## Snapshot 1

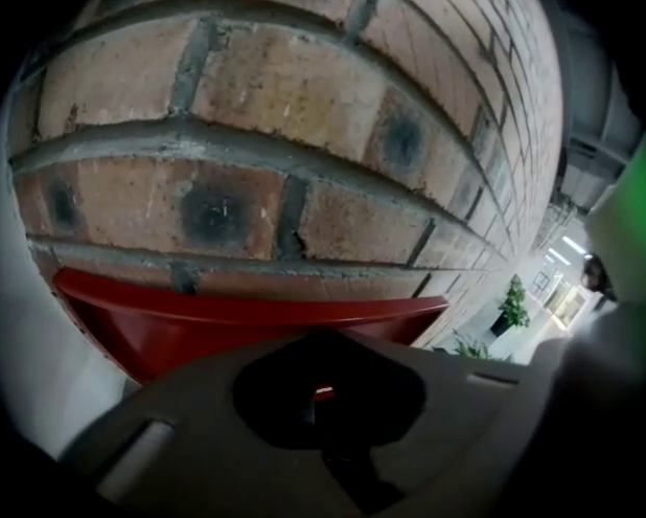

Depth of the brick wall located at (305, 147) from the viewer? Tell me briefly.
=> Somewhere near 6.2cm.
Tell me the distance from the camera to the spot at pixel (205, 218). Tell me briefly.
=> Looks like 6.6cm.
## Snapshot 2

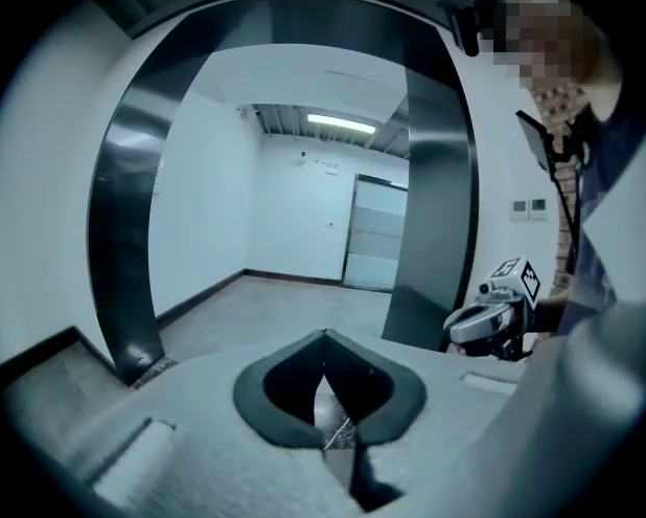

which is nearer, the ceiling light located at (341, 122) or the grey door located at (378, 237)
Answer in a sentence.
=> The closer one is the ceiling light.
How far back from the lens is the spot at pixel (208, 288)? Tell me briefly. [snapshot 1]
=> 9.0cm, roughly.
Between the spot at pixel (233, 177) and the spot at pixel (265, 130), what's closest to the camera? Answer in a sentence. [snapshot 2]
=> I'd say the spot at pixel (233, 177).
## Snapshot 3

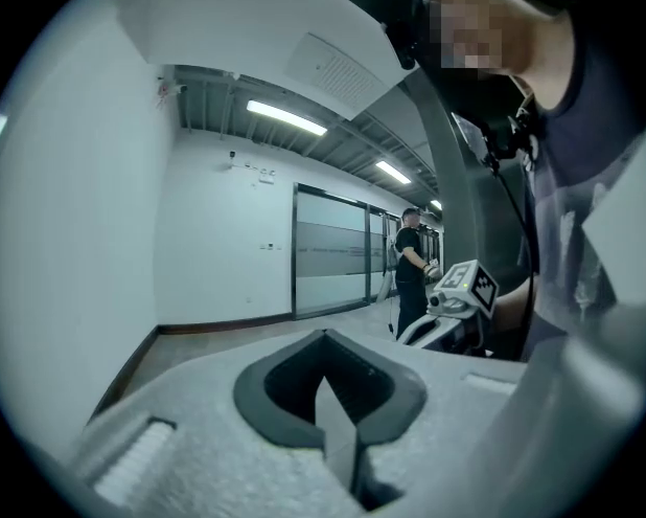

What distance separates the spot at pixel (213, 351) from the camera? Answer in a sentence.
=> That's 153.5cm.
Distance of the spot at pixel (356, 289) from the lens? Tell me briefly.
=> Somewhere near 372.1cm.
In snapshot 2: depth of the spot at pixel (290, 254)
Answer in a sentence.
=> It's 340.0cm away.
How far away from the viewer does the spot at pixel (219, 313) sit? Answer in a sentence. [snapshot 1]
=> The camera is 10.2cm from the spot at pixel (219, 313).
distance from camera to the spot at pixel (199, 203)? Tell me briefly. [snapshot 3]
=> About 200.4cm from the camera.
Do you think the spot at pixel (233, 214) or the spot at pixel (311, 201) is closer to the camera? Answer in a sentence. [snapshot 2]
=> I'd say the spot at pixel (233, 214).
